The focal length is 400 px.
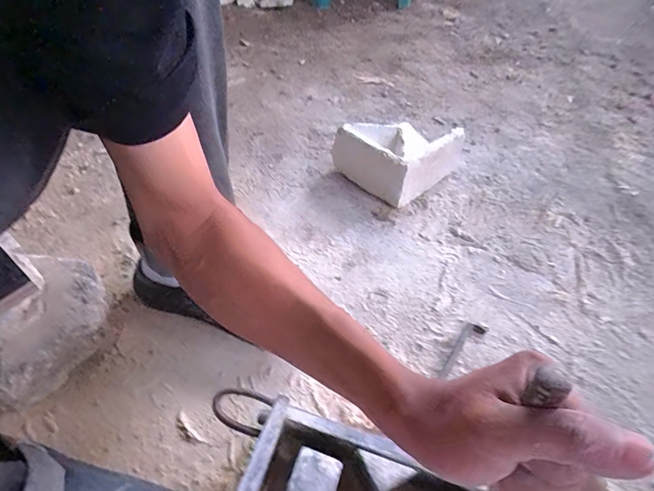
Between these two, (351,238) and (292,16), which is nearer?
(351,238)

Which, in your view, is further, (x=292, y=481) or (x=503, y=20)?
(x=503, y=20)

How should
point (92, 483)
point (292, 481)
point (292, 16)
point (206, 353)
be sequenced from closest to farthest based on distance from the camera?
point (292, 481)
point (92, 483)
point (206, 353)
point (292, 16)

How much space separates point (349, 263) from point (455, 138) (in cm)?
32.6

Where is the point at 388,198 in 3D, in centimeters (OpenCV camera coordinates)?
(11.5, -8.7, 74.2)

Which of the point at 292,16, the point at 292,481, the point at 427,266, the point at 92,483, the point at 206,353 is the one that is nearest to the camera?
the point at 292,481

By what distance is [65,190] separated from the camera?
76.3cm

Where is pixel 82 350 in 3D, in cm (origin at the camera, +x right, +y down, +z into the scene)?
(-31.0, 13.3, 50.4)

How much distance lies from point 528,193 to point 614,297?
26.7cm

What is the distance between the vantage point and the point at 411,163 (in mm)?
682

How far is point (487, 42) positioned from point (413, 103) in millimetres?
564

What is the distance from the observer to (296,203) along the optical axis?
0.747 meters

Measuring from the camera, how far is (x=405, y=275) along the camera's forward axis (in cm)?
64.7

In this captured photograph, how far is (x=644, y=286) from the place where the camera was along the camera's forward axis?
68.2cm

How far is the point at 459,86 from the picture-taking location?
114.3cm

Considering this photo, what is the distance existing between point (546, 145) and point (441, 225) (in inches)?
16.29

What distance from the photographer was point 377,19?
1479 mm

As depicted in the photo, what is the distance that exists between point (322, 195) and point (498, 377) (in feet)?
1.933

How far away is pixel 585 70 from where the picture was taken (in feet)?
4.371

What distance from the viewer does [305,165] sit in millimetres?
829

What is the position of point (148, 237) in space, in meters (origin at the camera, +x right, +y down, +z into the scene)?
(-0.151, -0.007, 0.336)

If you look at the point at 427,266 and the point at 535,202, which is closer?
the point at 427,266

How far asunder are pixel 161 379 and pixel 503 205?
68.6 centimetres
